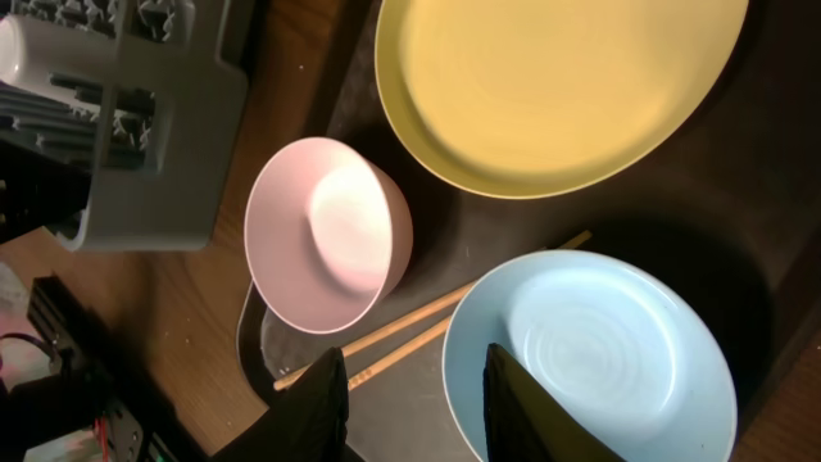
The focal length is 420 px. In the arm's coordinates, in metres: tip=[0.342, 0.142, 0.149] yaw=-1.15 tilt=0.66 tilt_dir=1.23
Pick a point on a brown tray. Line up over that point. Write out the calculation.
Brown tray: pixel (706, 216)
Spot straight below the gripper: (541, 296)
Error right in the image: about 0.074 m
Error up in the image: about 0.041 m
Image right, in the arm's axes = (cos(yaw), sin(yaw)) = (cos(-1.15), sin(-1.15)) = (0.408, -0.913)
Image up, in the arm's axes = (-sin(yaw), cos(yaw)) = (0.913, 0.408)
Move = error right * image right + error up * image up = 0.074 * (0.408, -0.913) + 0.041 * (0.913, 0.408) = (0.068, -0.051) m
Target = tip + move = (0.342, 0.142) + (0.068, -0.051) = (0.410, 0.091) m
Distance to move = sqrt(0.068^2 + (-0.051)^2) = 0.085 m
Lined up before the move (within 0.02 m)? 0.085 >= 0.02, so no
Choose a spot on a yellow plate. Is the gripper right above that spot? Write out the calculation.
Yellow plate: pixel (536, 89)
Spot straight below the gripper: (541, 296)
Error right in the image: about -0.004 m
Error up in the image: about 0.114 m
Image right, in the arm's axes = (cos(yaw), sin(yaw)) = (cos(-1.15), sin(-1.15)) = (0.408, -0.913)
Image up, in the arm's axes = (-sin(yaw), cos(yaw)) = (0.913, 0.408)
Move = error right * image right + error up * image up = -0.004 * (0.408, -0.913) + 0.114 * (0.913, 0.408) = (0.102, 0.050) m
Target = tip + move = (0.342, 0.142) + (0.102, 0.050) = (0.444, 0.192) m
Distance to move = sqrt(0.102^2 + 0.050^2) = 0.114 m
Lined up (within 0.02 m)? 0.114 >= 0.02, so no
